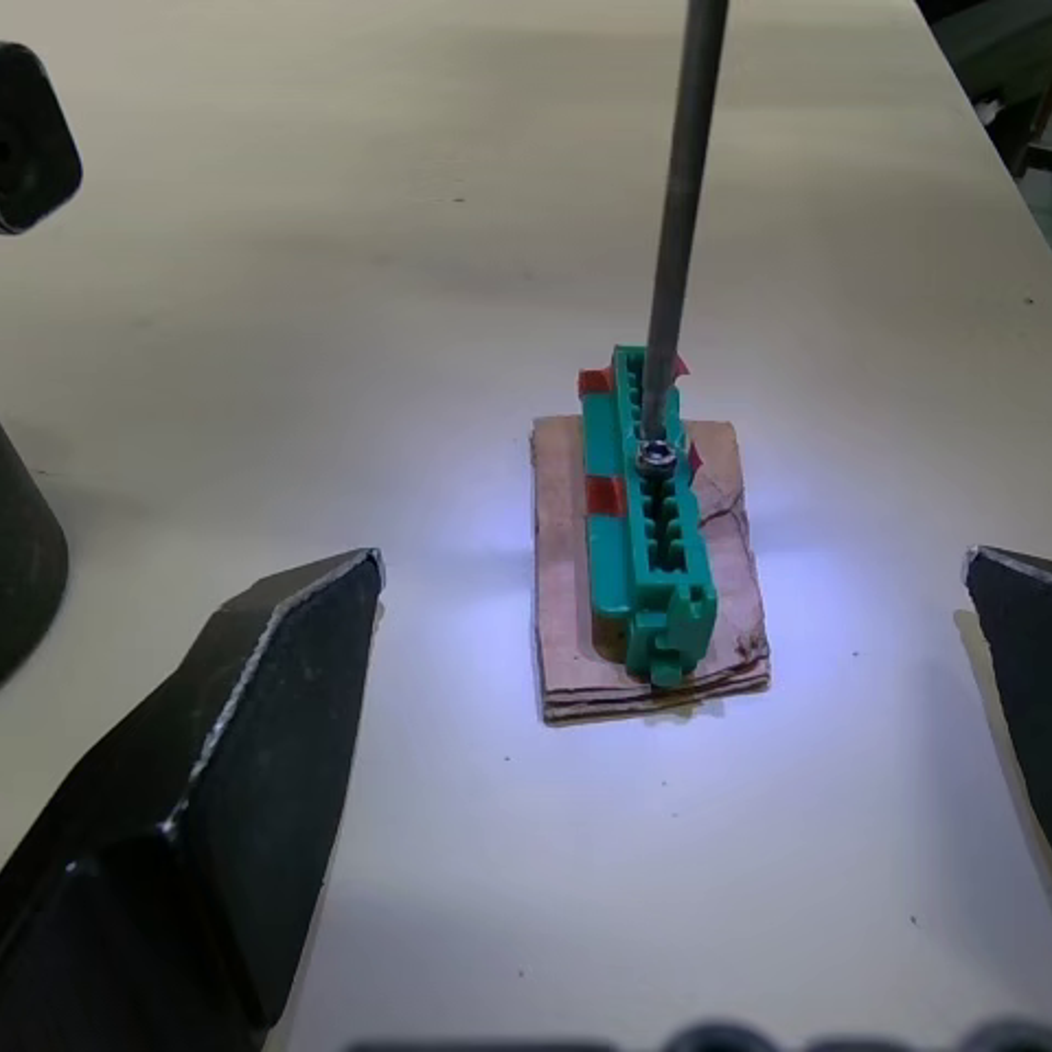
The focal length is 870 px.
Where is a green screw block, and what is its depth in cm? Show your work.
Pixel: (649, 570)
Endpoints: (588, 525), (698, 508)
Apparent size = √((698 − 588)² + (525 − 508)²) = 111 px
Physical size ≈ 1.3 cm
Depth = focal length × physical size ÷ apparent size = 870 × 1.3 ÷ 111 = 10.2 cm
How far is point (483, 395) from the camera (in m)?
0.138
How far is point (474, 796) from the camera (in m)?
0.093
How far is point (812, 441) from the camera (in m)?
0.134
